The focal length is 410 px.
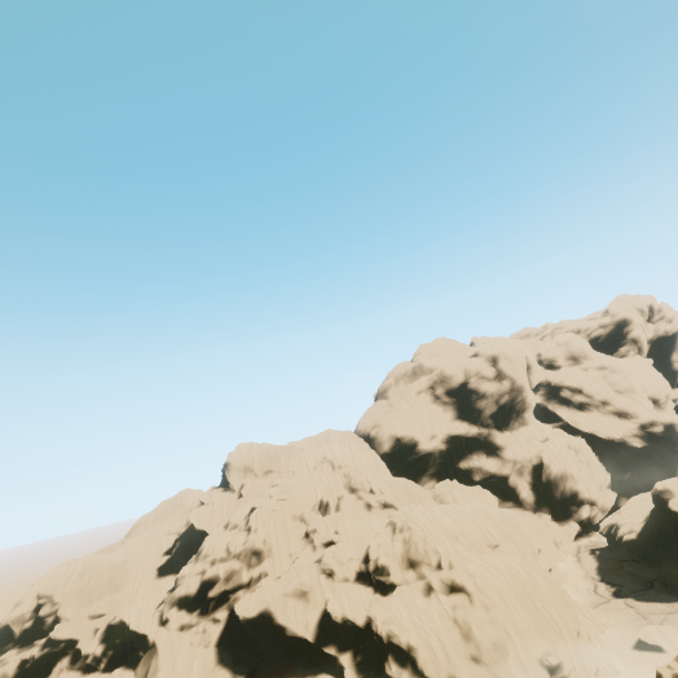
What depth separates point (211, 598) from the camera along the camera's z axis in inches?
1920

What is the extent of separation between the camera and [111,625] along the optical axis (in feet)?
167

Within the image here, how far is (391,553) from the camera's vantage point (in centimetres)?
4263

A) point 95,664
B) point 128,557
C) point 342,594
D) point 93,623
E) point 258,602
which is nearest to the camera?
point 342,594

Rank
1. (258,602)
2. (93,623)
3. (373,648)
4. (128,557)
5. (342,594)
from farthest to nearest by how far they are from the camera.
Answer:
(128,557), (93,623), (258,602), (342,594), (373,648)

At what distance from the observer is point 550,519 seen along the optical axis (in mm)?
74667

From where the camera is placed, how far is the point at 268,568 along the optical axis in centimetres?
4956

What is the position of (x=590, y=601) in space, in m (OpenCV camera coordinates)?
(30.61, 32.87, 51.43)

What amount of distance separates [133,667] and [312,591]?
2380cm

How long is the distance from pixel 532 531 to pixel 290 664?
37.1 meters

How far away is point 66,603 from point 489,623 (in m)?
54.7

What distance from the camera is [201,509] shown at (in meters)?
62.4

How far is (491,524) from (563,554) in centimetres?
2315

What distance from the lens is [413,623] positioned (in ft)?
114

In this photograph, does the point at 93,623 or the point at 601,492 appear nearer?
the point at 93,623

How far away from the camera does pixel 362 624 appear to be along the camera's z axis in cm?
3826

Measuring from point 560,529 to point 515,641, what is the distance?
49.9m

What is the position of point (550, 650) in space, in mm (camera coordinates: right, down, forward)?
(15532, 23494, 30919)

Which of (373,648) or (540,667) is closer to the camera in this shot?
(540,667)

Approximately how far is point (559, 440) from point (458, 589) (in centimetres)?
5554

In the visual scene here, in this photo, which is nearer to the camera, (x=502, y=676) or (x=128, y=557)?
(x=502, y=676)

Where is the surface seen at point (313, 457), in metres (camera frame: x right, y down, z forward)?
(-4.50, 21.15, 69.68)

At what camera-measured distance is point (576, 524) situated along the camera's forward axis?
7419 centimetres
